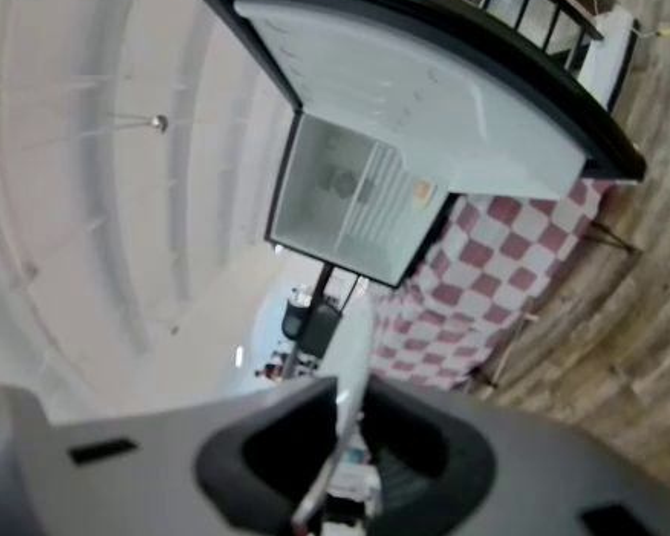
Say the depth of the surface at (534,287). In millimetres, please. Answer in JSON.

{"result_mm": 518}

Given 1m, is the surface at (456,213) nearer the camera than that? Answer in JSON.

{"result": true}

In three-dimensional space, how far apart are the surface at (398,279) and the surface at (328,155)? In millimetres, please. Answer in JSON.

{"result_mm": 465}

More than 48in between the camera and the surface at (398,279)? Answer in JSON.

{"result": false}

